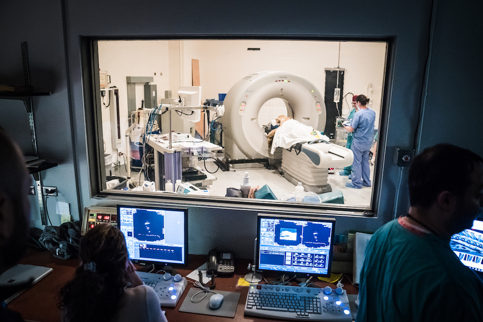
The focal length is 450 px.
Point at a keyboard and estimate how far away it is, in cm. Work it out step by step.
Location: (165, 286)
Endpoints: (136, 271), (180, 295)
Size in pixels = sqrt((180 - 136)**2 + (295 - 271)**2) = 50 px
True size ~ 30.5 cm
Distance = focal length * true size / size in pixels = 450 * 30.5 / 50 = 274.5 cm
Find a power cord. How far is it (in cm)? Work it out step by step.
Location: (46, 208)
Endpoints: (47, 189), (50, 225)
Size in pixels = sqrt((50 - 47)**2 + (225 - 189)**2) = 36 px
True size ~ 25.9 cm
Distance = focal length * true size / size in pixels = 450 * 25.9 / 36 = 323.8 cm
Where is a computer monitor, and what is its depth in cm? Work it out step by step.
Location: (295, 244)
Endpoints: (257, 239), (332, 249)
Size in pixels = sqrt((332 - 257)**2 + (249 - 239)**2) = 76 px
True size ~ 45.7 cm
Distance = focal length * true size / size in pixels = 450 * 45.7 / 76 = 270.6 cm
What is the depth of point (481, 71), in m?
2.699
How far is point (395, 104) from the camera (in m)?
2.779
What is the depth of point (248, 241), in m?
3.053
